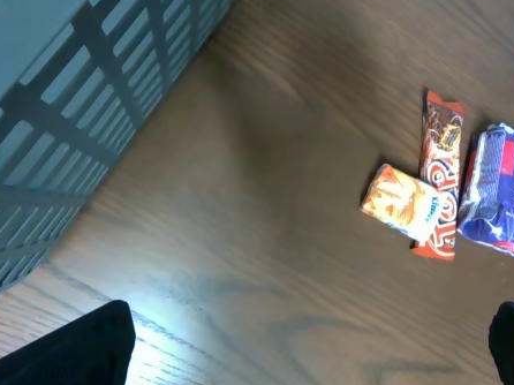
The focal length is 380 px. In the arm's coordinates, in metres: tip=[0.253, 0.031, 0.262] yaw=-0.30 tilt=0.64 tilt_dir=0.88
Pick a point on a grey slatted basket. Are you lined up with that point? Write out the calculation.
Grey slatted basket: at (27, 160)
Going straight down, the gripper lands at: (229, 260)
Error right in the image ≈ -0.107 m
Error up in the image ≈ 0.056 m
Image right, in the arm's axes = (cos(yaw), sin(yaw)) = (cos(-0.30), sin(-0.30)) = (0.955, -0.296)
Image up, in the arm's axes = (-sin(yaw), cos(yaw)) = (0.296, 0.955)
Move = error right × image right + error up × image up = -0.107 × (0.955, -0.296) + 0.056 × (0.296, 0.955) = (-0.086, 0.085) m
New position = tip + move = (0.253, 0.031) + (-0.086, 0.085) = (0.167, 0.116) m
Distance to move = √((-0.086)² + 0.085²) = 0.121 m
Lined up (within 0.02 m)? 0.121 ≥ 0.02, so no
